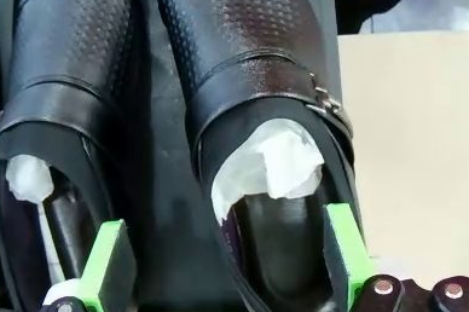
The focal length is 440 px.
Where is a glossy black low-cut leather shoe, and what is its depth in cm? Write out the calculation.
Location: (236, 11)
Endpoints: (187, 127), (331, 96)
Size in pixels = sqrt((331 - 187)**2 + (127 - 96)**2) = 147 px
Real size ~ 6.6 cm
Distance from the camera = focal length * real size / size in pixels = 440 * 6.6 / 147 = 19.8 cm
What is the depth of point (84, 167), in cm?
18.3
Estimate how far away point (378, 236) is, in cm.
33.0
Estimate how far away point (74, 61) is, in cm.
20.7
